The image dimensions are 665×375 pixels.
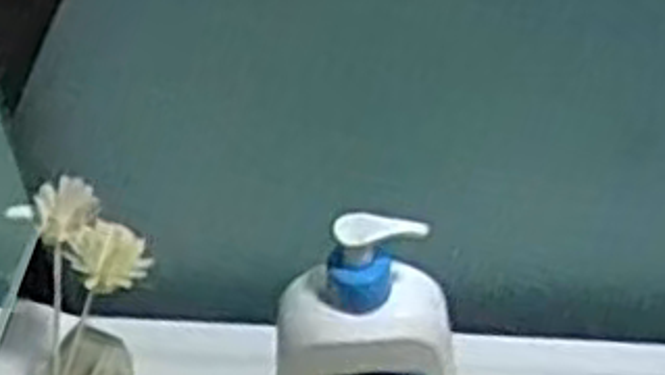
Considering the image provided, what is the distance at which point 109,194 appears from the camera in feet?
2.47

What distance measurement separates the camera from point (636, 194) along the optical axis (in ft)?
2.32

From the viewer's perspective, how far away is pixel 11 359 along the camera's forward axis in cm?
76.3

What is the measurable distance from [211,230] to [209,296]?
0.06 m

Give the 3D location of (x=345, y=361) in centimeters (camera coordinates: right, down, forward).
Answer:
(0.6, 8.5, 61.6)

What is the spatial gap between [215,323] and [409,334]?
0.23 meters

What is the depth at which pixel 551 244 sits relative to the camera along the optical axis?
0.74 meters

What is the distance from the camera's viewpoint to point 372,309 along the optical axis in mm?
609

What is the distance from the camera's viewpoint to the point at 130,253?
639 mm

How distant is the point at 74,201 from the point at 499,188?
235 millimetres

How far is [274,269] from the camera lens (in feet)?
2.56

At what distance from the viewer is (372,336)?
1.974ft

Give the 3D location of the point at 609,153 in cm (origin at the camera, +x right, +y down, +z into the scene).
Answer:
(14.6, -1.8, 68.6)

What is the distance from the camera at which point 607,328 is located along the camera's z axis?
2.541ft

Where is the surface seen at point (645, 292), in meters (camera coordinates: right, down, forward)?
(0.183, 0.062, 0.755)
